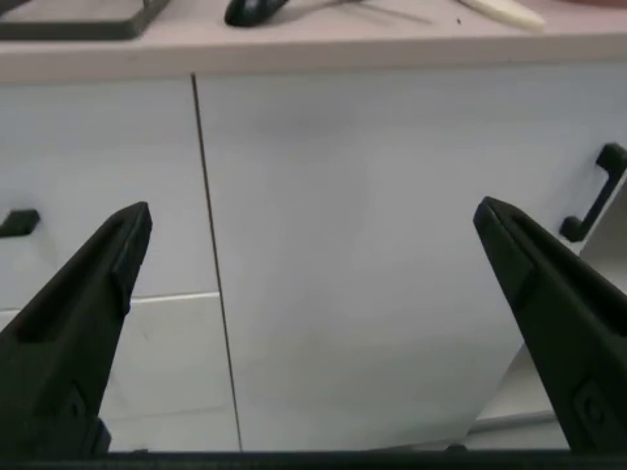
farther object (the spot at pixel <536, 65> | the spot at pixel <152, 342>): spot at pixel <152, 342>
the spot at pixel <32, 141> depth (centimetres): 28
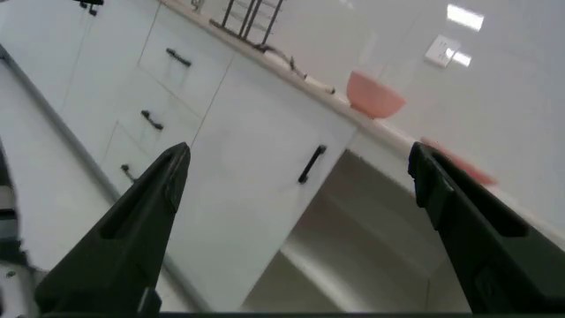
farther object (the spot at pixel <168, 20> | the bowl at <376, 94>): spot at pixel <168, 20>
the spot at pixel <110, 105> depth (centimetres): 108
